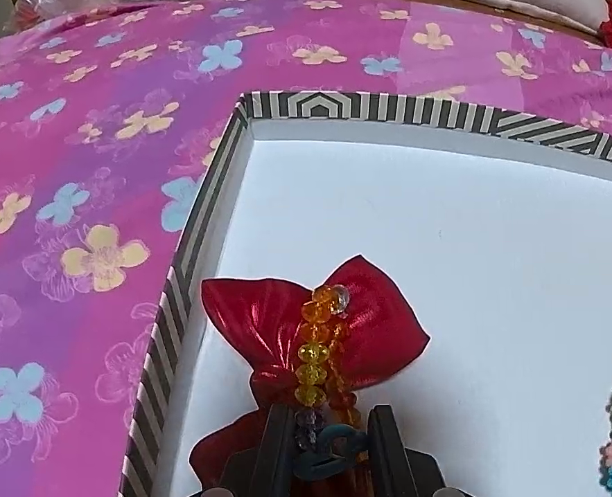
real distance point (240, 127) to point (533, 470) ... 220 mm
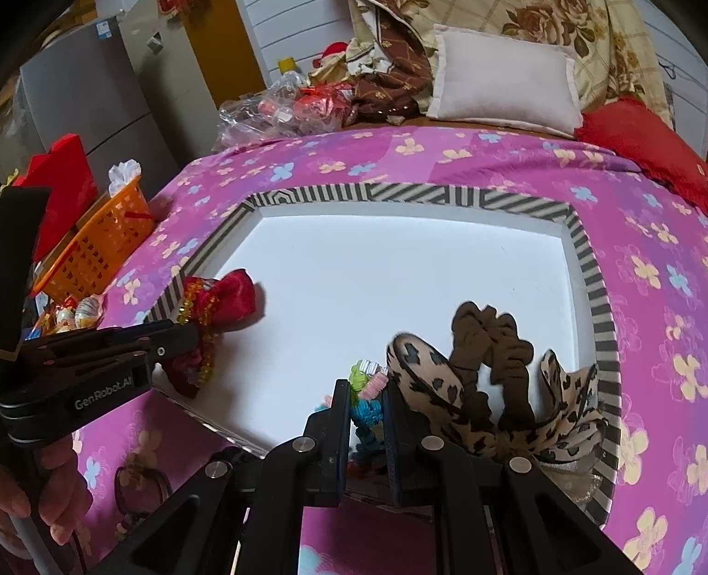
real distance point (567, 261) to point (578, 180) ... 193 mm
